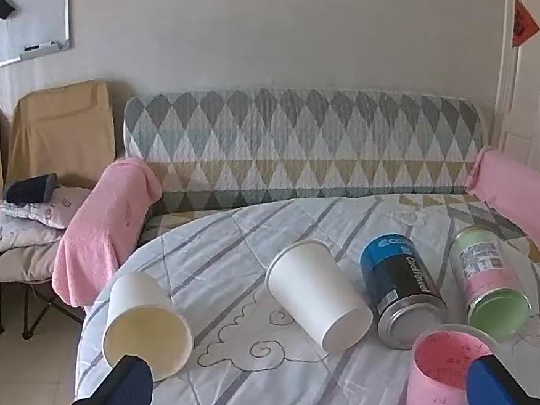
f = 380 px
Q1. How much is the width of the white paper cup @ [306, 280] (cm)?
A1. 5.6 centimeters

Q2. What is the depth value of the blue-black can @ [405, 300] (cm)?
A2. 29.9 centimeters

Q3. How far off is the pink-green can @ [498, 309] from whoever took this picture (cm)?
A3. 30.8 centimeters

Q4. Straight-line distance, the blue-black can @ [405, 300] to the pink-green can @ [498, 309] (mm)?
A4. 94 millimeters

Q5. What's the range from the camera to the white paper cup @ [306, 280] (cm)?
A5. 31.8 centimeters

